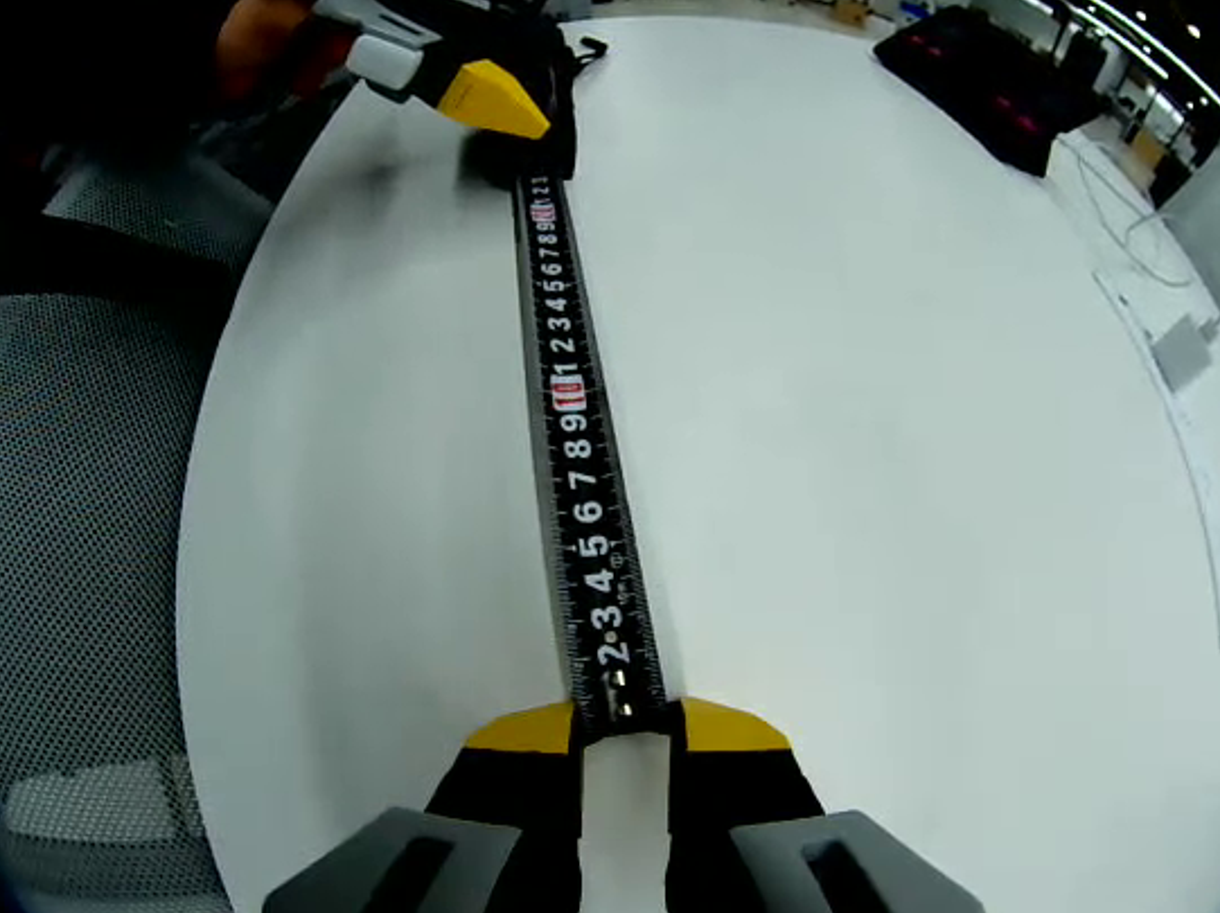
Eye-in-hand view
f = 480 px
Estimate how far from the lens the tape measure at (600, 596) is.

About 11.7 centimeters

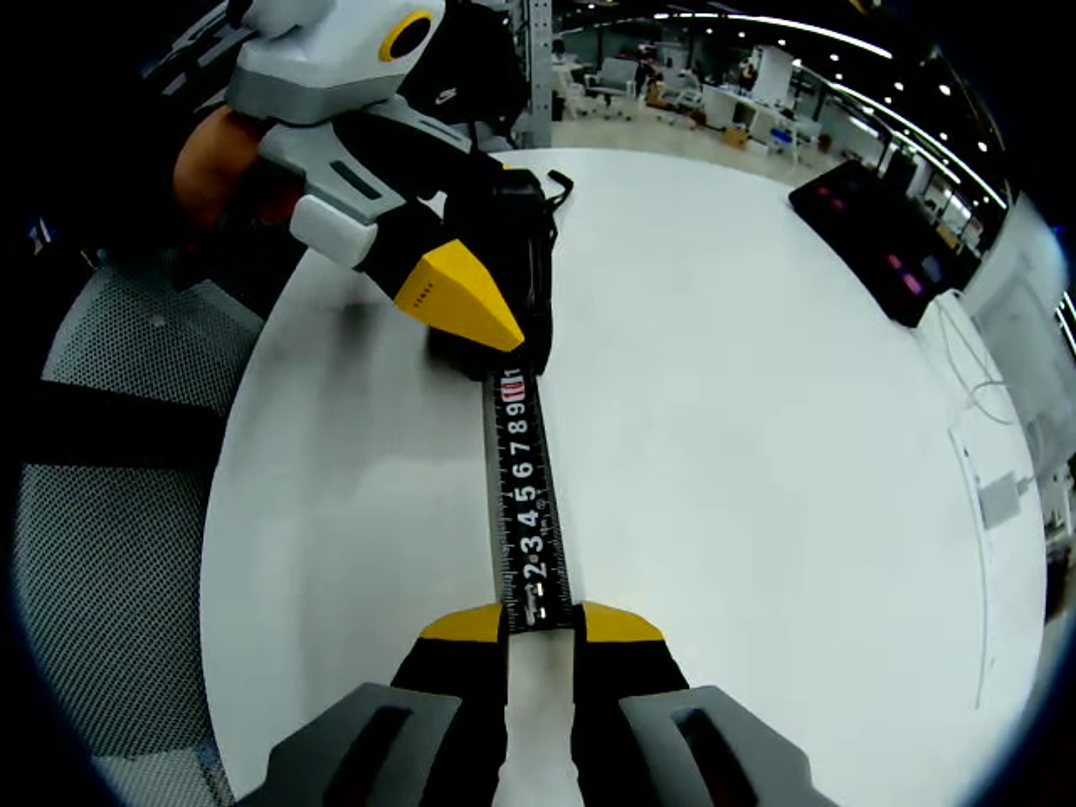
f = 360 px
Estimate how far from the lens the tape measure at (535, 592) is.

About 10.9 centimeters

